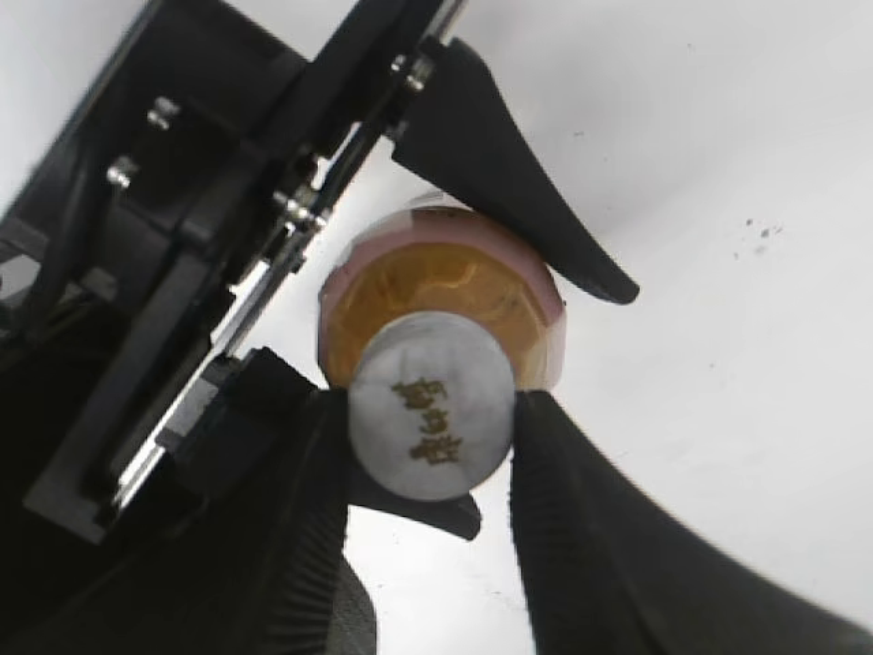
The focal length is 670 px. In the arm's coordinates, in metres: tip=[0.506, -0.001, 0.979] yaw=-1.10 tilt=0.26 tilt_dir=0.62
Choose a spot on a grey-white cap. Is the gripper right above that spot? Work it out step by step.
Grey-white cap: pixel (431, 392)
Spot straight below the gripper: (433, 443)
Error right in the picture: about 0.000 m
Error up in the picture: about 0.013 m
Picture right, in the arm's axes = (cos(yaw), sin(yaw)) = (cos(-1.10), sin(-1.10)) = (0.454, -0.891)
Picture up, in the arm's axes = (-sin(yaw), cos(yaw)) = (0.891, 0.454)
Move = error right * picture right + error up * picture up = 0.000 * (0.454, -0.891) + 0.013 * (0.891, 0.454) = (0.012, 0.006) m
Goal = tip + move = (0.506, -0.001) + (0.012, 0.006) = (0.518, 0.005) m
Distance to move = sqrt(0.012^2 + 0.006^2) = 0.013 m
Lined up (within 0.02 m)? 0.013 < 0.02, so yes
